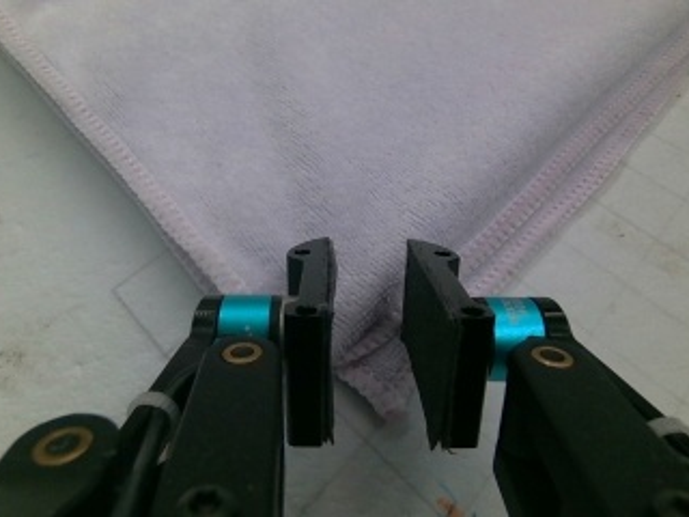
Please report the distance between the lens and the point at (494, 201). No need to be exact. Approximately 5 inches
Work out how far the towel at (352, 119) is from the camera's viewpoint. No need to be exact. Approximately 6 inches
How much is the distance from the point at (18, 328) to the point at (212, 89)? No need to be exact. Approximately 4 inches
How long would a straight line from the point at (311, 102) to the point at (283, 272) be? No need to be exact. Approximately 3 inches
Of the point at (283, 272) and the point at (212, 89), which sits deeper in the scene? The point at (212, 89)
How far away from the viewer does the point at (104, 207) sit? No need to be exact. Approximately 5 inches
